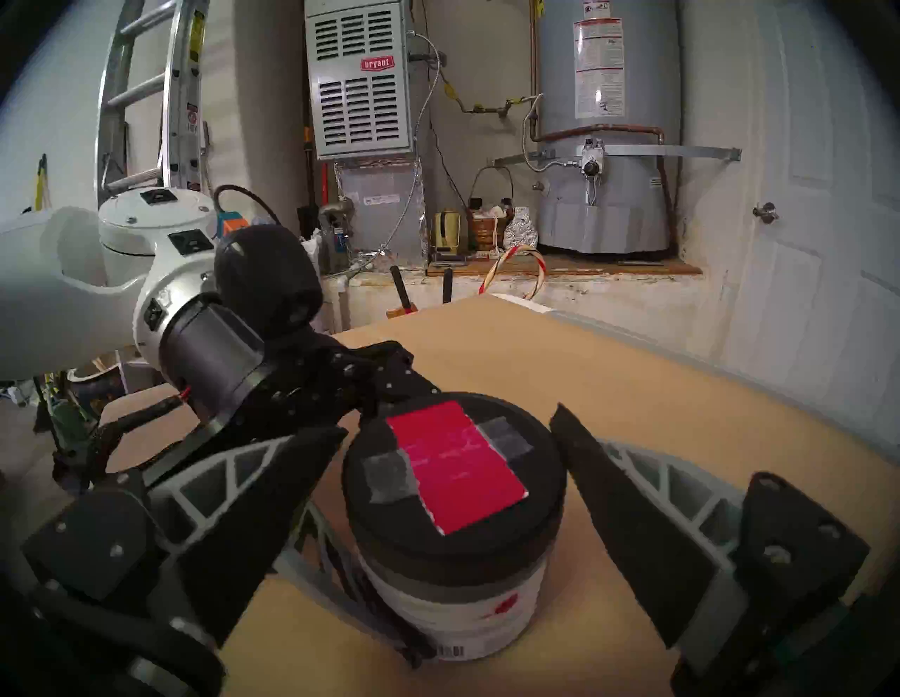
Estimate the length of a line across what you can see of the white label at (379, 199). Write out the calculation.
Real size ≈ 15.6 cm
Endpoints: (363, 201), (400, 197)
Apparent size = √((400 − 363)² + (201 − 197)²) = 37 px
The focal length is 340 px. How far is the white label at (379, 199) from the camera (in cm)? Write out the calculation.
Distance from the camera = focal length × real size ÷ apparent size = 340 × 15.6 ÷ 37 = 143.4 cm
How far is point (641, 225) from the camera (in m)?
1.30
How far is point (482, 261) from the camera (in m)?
1.44
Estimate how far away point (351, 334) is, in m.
0.39
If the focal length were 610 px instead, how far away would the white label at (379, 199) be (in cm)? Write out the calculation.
Distance from the camera = focal length × real size ÷ apparent size = 610 × 15.6 ÷ 37 = 257.2 cm
